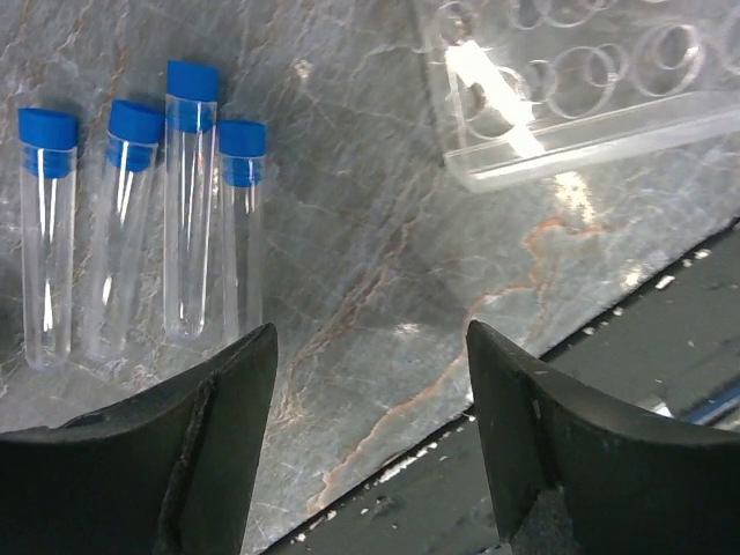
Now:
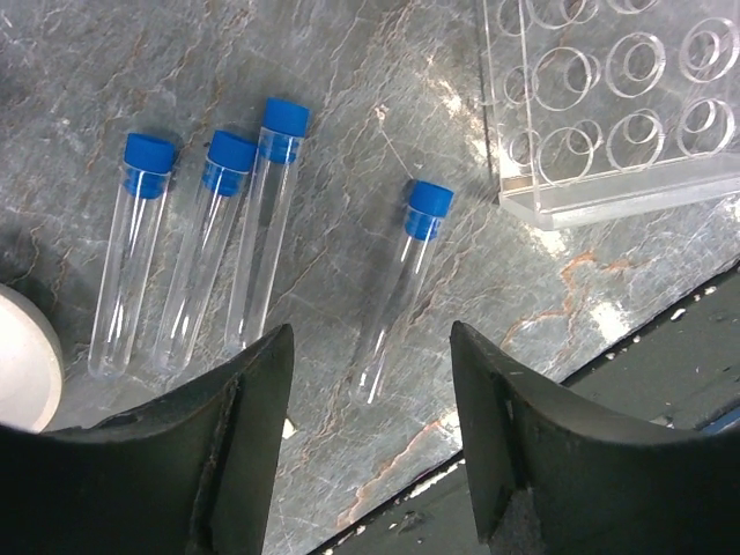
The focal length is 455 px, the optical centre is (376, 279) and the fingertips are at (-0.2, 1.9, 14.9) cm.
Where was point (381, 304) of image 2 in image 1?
[327, 282]
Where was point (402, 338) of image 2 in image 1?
[354, 318]
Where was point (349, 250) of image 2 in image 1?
[285, 225]
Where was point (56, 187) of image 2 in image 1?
out of view
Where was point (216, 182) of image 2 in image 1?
[121, 157]
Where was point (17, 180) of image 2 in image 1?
out of view
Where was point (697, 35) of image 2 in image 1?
out of view
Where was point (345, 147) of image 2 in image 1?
[266, 112]
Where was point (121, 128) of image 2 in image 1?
[24, 105]
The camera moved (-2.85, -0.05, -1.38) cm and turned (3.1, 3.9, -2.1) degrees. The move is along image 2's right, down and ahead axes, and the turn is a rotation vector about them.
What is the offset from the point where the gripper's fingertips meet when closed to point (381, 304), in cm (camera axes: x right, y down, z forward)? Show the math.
In image 1: (327, 282)
Lens distortion: small
Corrected for the turn = (327, 282) rotated by (-3.1, -3.9, 2.1) degrees = (295, 304)
Parallax in x = 295 - 381 = -86 px
Pixels from centre = 295 - 376 = -81 px
Depth = (focal length * move right - pixels from centre * move ahead) / parallax = (455 * (-2.85) - (-81) * (-1.38)) / (-86) = (-1296.75 - 111.78) / (-86) = -1408.53 / (-86) = 16.4 cm
Right of the camera = (x - centre x) * depth / focal length = (381 - 376) * 16.4 / 455 = 0.2 cm
Down from the camera = (y - centre y) * depth / focal length = (304 - 279) * 16.4 / 455 = 0.9 cm
From the fingertips = (right, down, depth) - fingertips = (0.2, 0.9, 16.4) - (-0.2, 1.9, 14.9) = (0.4, -1.0, 1.5) cm
Would the fingertips close on that exact spot? no
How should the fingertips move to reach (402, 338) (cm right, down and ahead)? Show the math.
In image 1: (354, 318)
Lens distortion: small
Corrected for the turn = (354, 318) rotated by (-3.1, -3.9, 2.1) degrees = (321, 342)
Parallax in x = 321 - 402 = -81 px
Pixels from centre = 321 - 376 = -55 px
Depth = (focal length * move right - pixels from centre * move ahead) / parallax = (455 * (-2.85) - (-55) * (-1.38)) / (-81) = (-1296.75 - 75.9) / (-81) = -1372.65 / (-81) = 16.9 cm
Right of the camera = (x - centre x) * depth / focal length = (402 - 376) * 16.9 / 455 = 1.0 cm
Down from the camera = (y - centre y) * depth / focal length = (338 - 279) * 16.9 / 455 = 2.2 cm
From the fingertips = (right, down, depth) - fingertips = (1.0, 2.2, 16.9) - (-0.2, 1.9, 14.9) = (1.2, 0.3, 2.0) cm
Would the fingertips close on that exact spot? no
